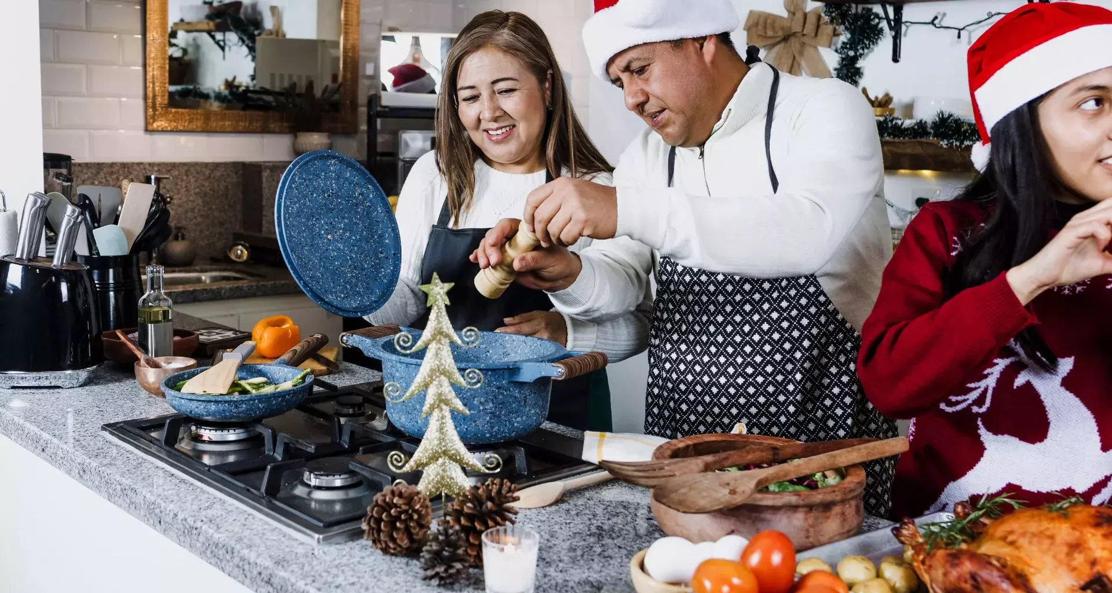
Set the gripper width for the gold christmas tree ornament: how wide is it?
Options: 0.12 m | 0.06 m | 0.03 m
0.12 m

The length of the blue speckled cooking pot at (x=496, y=391) is what?
Options: 0.36 m | 0.17 m | 0.08 m | 0.78 m
0.36 m

Estimate the actual length of the small wooden bowl at (x=765, y=505).
Options: 0.25 m | 0.47 m
0.25 m

How much does the gold christmas tree ornament measure along its longest side?
Options: 0.59 m | 0.28 m
0.28 m

how far is it the blue speckled cooking pot at (x=496, y=391) to the small wooden bowl at (x=765, y=505)
Options: 1.52 m | 0.47 m | 0.84 m | 2.73 m
0.47 m

